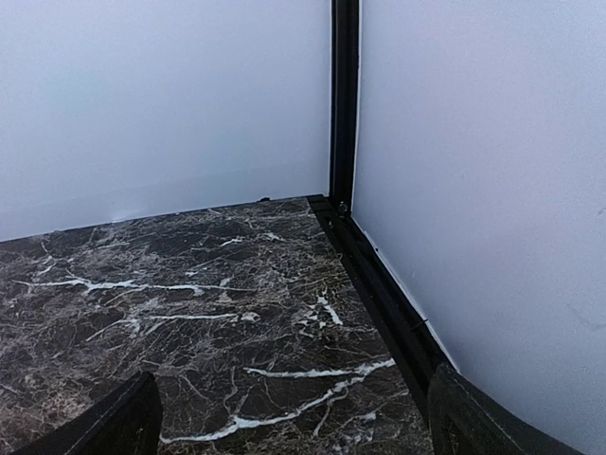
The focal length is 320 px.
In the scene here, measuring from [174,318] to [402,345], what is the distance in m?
0.210

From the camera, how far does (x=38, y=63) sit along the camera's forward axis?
12.46 inches

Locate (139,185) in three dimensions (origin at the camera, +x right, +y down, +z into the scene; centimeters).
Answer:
(-23.1, -6.4, 44.6)

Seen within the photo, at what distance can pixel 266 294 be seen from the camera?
0.305m

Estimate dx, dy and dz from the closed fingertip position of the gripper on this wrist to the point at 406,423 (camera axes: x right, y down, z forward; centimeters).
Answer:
(7.7, 8.3, 9.4)

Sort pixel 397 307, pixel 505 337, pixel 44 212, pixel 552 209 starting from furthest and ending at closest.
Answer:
pixel 44 212, pixel 397 307, pixel 505 337, pixel 552 209

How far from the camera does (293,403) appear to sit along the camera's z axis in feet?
0.680

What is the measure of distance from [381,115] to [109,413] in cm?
38.9

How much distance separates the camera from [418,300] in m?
0.330

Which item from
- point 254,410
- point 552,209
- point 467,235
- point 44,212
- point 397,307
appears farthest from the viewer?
point 44,212

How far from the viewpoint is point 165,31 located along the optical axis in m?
0.350

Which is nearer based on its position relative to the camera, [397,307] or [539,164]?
[539,164]

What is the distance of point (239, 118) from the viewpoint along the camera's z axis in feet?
1.425

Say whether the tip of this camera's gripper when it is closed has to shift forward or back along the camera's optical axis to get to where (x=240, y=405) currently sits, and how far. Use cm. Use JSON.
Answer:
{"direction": "forward", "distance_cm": 11.2}

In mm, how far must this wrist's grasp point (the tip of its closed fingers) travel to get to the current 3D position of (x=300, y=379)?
144

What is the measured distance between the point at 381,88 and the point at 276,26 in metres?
0.166

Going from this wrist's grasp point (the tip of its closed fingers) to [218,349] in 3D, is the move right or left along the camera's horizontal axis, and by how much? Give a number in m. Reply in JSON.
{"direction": "left", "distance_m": 0.063}

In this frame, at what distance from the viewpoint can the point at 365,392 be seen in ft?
0.695

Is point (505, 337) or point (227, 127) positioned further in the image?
point (227, 127)

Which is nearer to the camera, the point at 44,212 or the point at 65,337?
the point at 65,337

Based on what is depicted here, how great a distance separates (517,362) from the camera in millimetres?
186

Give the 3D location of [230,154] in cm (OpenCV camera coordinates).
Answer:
(-9.2, -10.7, 45.8)

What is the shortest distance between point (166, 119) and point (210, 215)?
0.149 meters

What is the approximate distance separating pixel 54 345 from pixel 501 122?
420 millimetres

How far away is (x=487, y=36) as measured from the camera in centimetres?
17.8

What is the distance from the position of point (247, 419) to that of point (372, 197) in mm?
385

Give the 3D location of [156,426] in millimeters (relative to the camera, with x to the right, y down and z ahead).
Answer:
(-43, 62, 83)
